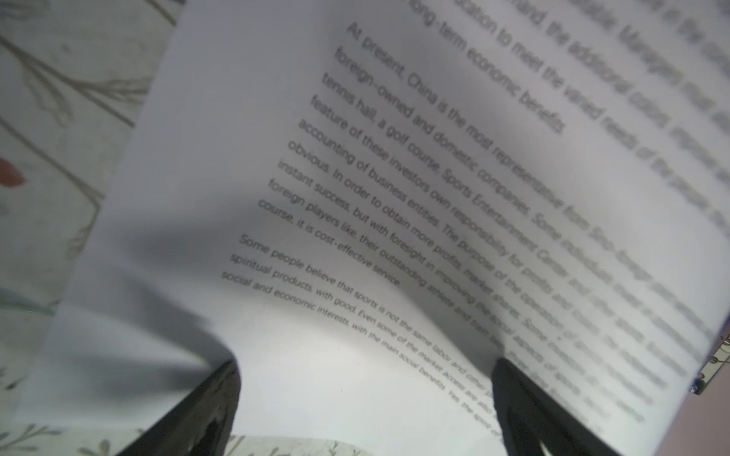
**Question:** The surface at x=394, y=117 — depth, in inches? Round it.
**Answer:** 3

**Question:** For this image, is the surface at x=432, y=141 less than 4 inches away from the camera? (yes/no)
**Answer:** yes

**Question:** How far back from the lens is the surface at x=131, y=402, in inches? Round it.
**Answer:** 3

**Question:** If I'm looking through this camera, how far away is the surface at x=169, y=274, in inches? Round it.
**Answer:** 3

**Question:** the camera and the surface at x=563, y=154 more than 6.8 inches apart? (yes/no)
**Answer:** no

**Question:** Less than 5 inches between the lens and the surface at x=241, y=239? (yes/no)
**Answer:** yes

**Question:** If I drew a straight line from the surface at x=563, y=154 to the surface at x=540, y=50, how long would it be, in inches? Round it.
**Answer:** 1

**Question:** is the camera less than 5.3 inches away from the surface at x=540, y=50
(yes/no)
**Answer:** yes

